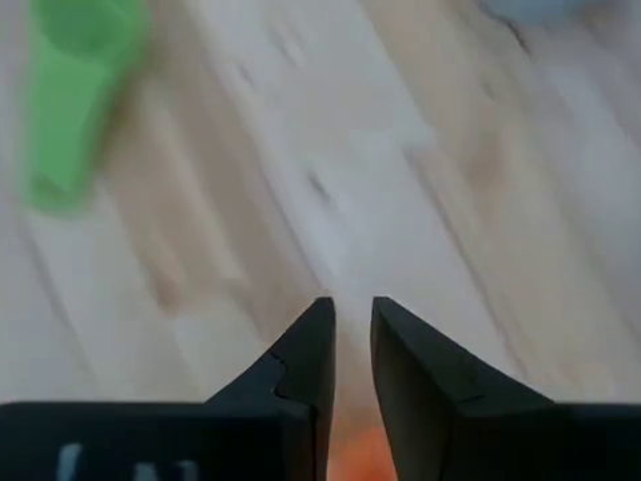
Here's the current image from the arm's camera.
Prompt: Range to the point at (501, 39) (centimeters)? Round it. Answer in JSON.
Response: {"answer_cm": 26}

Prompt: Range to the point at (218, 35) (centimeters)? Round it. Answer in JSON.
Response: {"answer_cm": 25}

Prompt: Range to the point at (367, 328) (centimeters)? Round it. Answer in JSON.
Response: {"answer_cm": 22}

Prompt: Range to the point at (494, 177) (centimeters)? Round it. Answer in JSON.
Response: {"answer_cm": 25}

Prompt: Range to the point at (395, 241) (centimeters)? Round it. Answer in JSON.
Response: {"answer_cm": 23}

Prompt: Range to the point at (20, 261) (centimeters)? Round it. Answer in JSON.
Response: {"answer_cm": 22}

